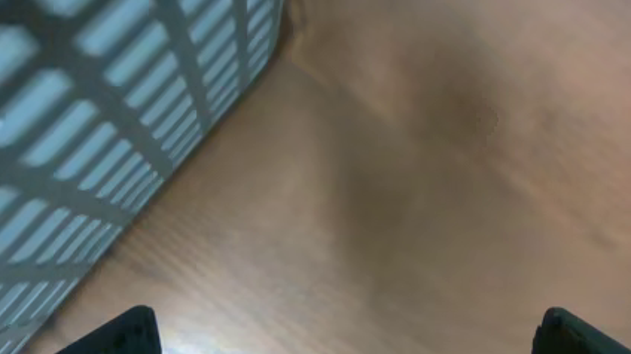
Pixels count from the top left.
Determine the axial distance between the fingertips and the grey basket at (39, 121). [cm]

The grey basket at (39, 121): 5.8 centimetres.

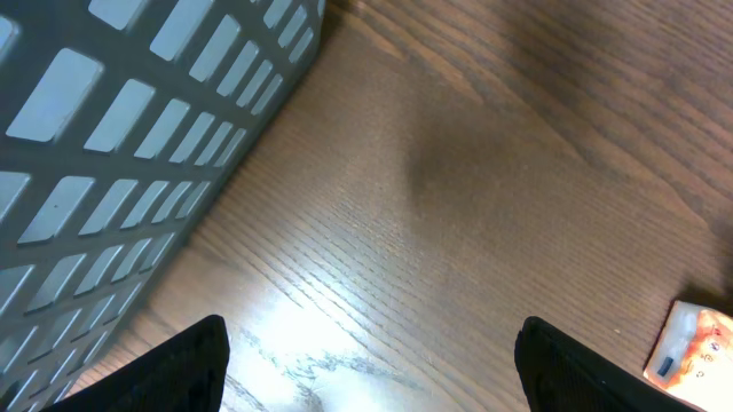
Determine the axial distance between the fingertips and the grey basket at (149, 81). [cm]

The grey basket at (149, 81): 5.4 centimetres.

